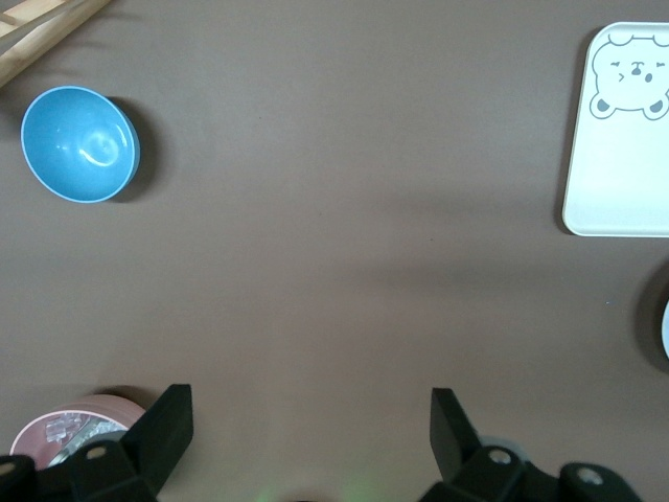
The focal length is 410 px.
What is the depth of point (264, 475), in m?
0.65
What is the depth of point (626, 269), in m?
0.58
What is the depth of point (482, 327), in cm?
59.6
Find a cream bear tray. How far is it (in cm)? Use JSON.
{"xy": [617, 198], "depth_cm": 55.1}
